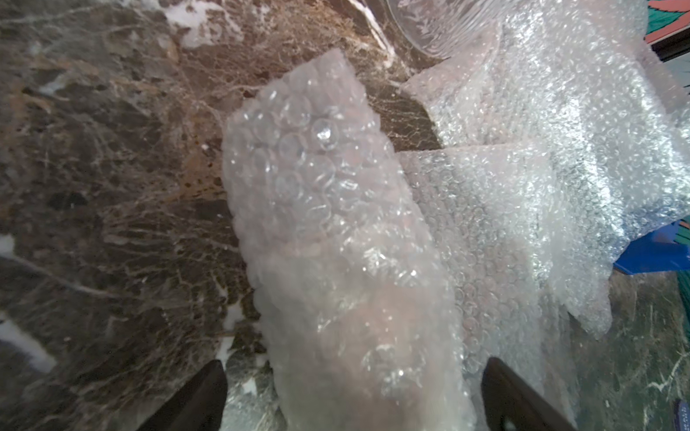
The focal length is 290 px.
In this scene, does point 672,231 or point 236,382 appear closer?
point 236,382

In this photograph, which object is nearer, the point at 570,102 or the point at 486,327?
the point at 486,327

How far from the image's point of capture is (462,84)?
0.705 feet

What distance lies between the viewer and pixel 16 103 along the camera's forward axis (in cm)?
10.5

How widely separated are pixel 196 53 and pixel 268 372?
5.56 inches

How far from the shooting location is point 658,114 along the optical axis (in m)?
0.248

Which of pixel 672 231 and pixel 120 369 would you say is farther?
pixel 672 231

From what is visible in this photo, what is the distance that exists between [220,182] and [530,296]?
25.4 cm

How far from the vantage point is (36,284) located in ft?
0.335

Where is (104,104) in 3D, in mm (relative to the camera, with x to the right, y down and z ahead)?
(-95, -41, 118)

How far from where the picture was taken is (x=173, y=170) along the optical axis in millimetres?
127

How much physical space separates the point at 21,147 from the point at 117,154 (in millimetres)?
27

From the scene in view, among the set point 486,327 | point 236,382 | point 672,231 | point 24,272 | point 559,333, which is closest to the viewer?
point 24,272

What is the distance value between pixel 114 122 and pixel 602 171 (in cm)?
39.1

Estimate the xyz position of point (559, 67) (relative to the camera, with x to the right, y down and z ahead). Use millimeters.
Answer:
(203, -132, 269)

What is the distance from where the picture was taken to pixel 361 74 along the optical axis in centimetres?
18.6

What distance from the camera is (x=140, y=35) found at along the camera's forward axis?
12.7 cm

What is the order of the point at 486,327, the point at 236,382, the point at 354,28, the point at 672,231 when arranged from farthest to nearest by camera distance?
the point at 672,231
the point at 486,327
the point at 354,28
the point at 236,382

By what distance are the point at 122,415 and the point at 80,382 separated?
0.059 feet

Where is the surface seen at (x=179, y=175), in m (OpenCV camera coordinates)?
(-0.071, -0.016, 0.128)

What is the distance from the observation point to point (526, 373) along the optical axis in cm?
23.0

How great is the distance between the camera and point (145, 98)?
125 mm

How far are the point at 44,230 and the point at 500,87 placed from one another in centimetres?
31.6
